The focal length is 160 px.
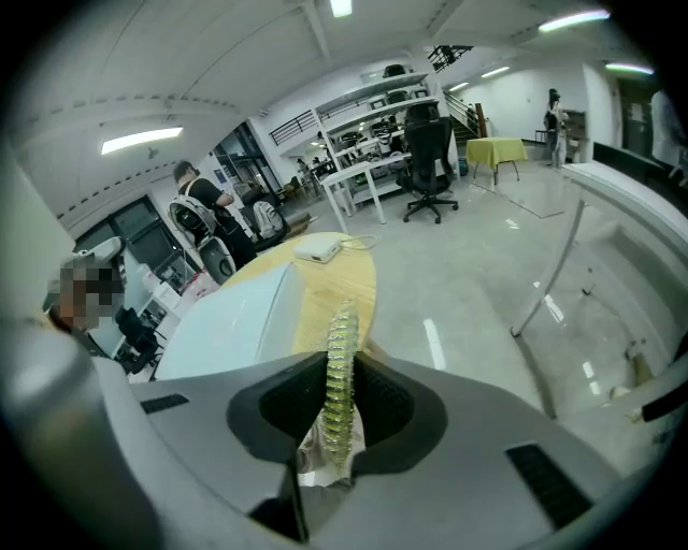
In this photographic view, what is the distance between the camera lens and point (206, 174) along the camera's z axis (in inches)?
126.35

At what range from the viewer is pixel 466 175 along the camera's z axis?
230.3cm

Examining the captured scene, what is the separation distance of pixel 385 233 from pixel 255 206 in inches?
65.17

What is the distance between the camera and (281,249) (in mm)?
564

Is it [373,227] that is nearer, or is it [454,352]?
[454,352]

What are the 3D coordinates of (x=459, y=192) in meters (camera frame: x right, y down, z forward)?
(1.674, -1.168, 1.910)

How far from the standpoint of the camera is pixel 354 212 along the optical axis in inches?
110.76

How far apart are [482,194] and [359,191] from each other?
213.4 centimetres

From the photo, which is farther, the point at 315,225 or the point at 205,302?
the point at 315,225

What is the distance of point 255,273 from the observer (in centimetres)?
50.5

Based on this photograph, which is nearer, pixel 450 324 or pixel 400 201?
pixel 450 324

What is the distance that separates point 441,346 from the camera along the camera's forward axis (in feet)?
2.516

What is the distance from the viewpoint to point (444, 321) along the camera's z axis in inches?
33.69

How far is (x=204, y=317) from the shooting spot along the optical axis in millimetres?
290

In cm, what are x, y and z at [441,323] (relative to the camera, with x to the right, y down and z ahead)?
(57.9, 29.7, 85.5)

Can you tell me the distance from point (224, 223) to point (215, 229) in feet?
0.306

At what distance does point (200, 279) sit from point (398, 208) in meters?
3.751
